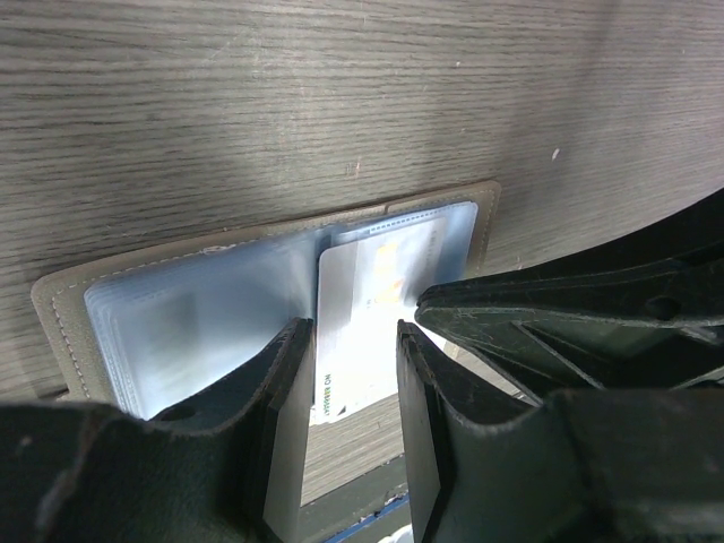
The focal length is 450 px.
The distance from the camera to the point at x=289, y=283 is 140 millimetres.
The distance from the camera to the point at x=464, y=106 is 148 millimetres.
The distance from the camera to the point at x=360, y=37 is 116 millimetres.
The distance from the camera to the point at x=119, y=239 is 111 millimetres.
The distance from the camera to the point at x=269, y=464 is 77 millimetres.
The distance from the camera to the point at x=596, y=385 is 157 millimetres.
